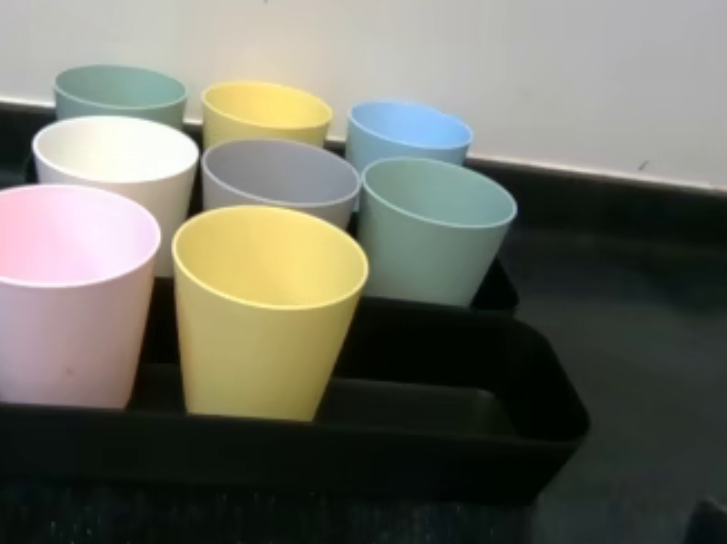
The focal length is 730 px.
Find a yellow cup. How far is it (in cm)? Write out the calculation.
Position in the image: (268, 275)
Opposite edges: (259, 415), (273, 208)
Size in the image = √((273 − 259)² + (415 − 208)²) = 207 px
Physical size ≈ 8.4 cm
Distance from the camera = focal length × physical size ÷ size in the image = 730 × 8.4 ÷ 207 = 29.6 cm
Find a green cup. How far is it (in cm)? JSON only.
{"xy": [438, 197], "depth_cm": 37.8}
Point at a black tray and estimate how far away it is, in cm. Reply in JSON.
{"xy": [458, 371], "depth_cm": 35.2}
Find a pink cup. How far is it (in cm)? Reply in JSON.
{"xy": [52, 244], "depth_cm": 29.2}
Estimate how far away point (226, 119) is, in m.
0.395
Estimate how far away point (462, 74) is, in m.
0.473
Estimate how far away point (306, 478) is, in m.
0.281
